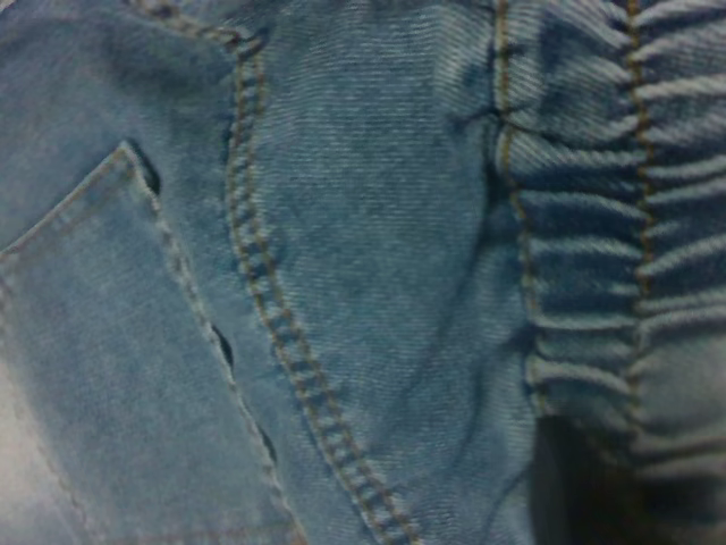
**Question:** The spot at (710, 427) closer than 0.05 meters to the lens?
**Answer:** no

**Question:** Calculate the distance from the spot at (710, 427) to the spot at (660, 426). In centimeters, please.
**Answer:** 0.9 centimeters

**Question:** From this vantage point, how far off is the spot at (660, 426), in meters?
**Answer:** 0.118 meters

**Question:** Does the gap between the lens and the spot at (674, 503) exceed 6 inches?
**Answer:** no

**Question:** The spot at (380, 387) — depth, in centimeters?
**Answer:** 14.8 centimeters

